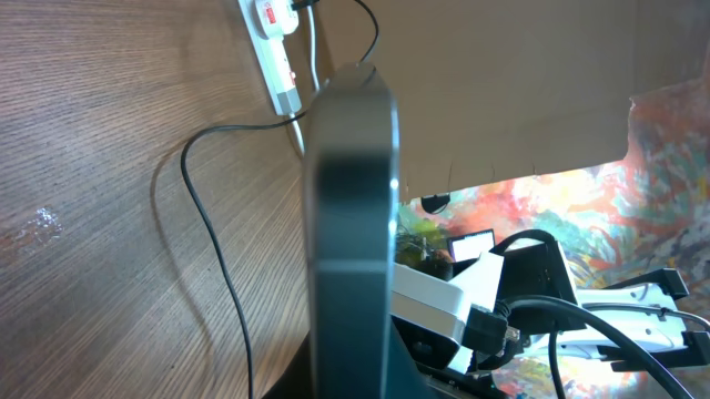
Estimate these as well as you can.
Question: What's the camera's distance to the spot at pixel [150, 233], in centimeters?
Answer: Roughly 25.6 centimeters.

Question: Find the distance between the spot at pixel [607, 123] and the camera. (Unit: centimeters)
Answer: Roughly 81.2 centimeters.

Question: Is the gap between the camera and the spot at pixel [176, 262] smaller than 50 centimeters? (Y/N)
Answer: Y.

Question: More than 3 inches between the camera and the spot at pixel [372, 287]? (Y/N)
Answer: N.

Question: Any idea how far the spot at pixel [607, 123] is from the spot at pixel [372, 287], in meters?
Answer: Roughly 0.968 meters.

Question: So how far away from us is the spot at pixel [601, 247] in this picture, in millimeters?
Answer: Roughly 2220 millimeters.

